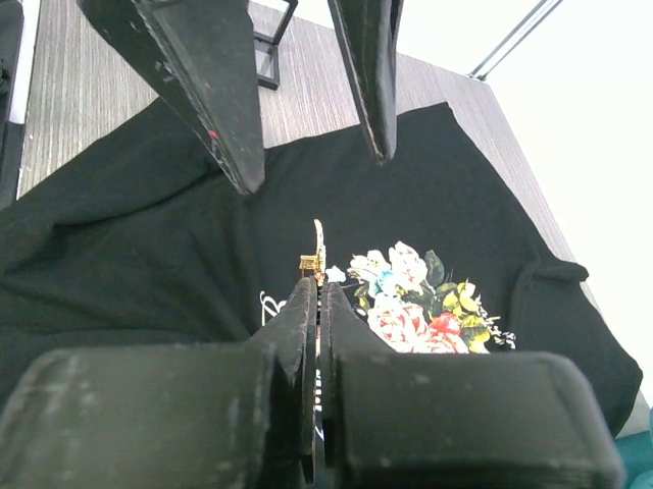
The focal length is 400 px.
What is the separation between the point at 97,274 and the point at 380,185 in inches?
12.07

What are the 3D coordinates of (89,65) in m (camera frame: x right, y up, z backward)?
(-0.218, 0.163, -0.361)

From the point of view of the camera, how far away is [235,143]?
0.463 feet

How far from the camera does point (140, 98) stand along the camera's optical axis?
14.58 inches

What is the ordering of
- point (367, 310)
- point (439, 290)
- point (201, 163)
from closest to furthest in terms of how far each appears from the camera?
point (201, 163) → point (367, 310) → point (439, 290)

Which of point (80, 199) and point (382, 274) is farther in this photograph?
point (382, 274)

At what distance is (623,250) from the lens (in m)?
0.584

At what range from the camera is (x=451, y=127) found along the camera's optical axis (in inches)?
23.93

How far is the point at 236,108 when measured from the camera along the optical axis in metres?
0.139

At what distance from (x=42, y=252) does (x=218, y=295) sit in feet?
0.390

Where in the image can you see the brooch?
[318,250]

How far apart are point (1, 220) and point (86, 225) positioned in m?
0.048

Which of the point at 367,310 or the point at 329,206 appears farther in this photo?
the point at 329,206

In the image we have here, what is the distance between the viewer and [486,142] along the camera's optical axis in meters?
0.652

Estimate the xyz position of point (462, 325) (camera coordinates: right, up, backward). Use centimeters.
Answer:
(14.6, -8.8, -43.2)

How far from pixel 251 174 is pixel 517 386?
0.131 meters

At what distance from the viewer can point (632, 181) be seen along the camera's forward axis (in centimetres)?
57.7

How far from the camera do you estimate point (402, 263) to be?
43.1cm
